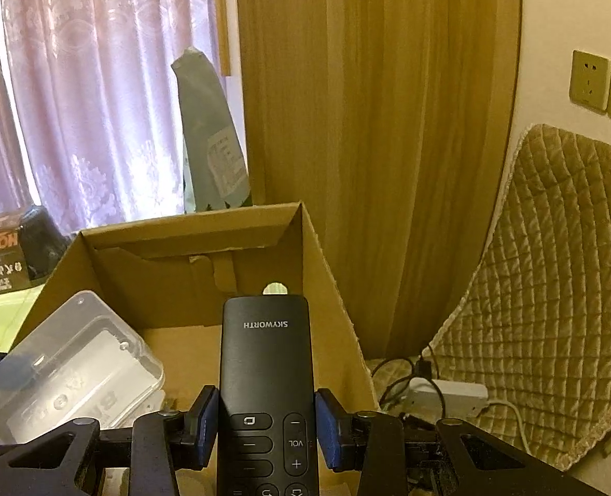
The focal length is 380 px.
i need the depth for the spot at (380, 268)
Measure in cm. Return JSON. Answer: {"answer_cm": 77.4}
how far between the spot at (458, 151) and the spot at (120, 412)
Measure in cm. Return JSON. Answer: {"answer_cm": 69.5}
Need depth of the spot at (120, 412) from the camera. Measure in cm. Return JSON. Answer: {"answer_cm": 13.5}
